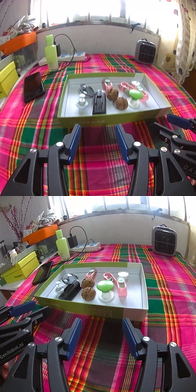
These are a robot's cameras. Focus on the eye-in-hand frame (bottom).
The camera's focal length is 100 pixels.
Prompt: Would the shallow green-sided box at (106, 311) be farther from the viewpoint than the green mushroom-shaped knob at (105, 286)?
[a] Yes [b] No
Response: b

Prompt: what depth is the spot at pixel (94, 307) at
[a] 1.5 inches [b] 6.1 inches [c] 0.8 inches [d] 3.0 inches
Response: b

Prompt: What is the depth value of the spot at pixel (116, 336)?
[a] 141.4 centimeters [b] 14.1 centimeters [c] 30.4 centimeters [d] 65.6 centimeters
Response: b

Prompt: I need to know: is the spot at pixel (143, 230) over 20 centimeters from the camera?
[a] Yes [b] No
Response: a

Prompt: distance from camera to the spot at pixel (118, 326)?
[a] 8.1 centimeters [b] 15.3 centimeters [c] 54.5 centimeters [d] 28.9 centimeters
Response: b

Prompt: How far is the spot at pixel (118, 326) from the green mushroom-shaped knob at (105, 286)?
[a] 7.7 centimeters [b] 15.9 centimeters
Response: a

